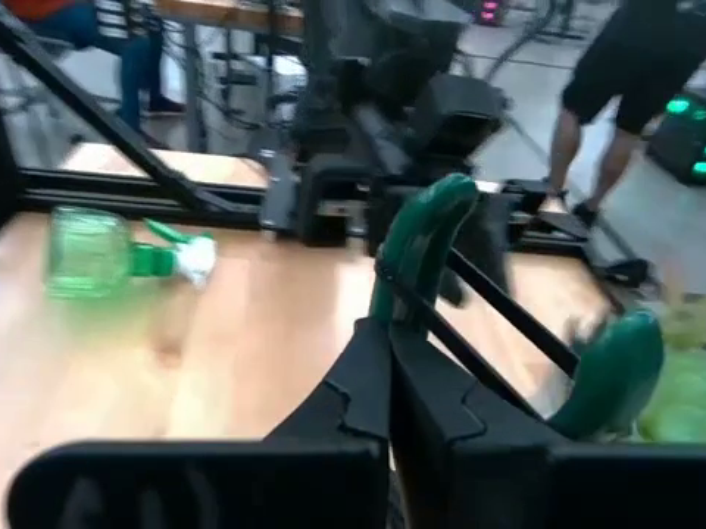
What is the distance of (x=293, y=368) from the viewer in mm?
435

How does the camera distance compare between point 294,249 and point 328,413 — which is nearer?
point 328,413

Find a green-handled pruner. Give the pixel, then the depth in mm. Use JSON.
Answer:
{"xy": [427, 234], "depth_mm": 106}

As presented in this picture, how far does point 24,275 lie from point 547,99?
4195 millimetres

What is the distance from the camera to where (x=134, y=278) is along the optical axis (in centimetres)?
49.1

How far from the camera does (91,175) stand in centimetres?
58.5

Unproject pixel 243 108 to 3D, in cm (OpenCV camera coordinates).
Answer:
(-61.1, -87.2, 264.9)

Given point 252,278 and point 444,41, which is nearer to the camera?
point 444,41

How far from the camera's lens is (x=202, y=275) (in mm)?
499

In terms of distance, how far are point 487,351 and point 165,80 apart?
2217 millimetres

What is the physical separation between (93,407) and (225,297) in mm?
160

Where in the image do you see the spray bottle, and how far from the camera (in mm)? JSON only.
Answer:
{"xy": [118, 253], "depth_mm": 450}

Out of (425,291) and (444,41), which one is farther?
(444,41)

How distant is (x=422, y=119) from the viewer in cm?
31.2

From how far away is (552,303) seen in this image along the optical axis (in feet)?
1.85

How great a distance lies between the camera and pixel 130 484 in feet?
0.11

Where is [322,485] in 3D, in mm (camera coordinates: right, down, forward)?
(-2, 16, 35)

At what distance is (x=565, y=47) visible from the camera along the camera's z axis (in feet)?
16.12

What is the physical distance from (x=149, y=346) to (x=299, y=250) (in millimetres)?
208
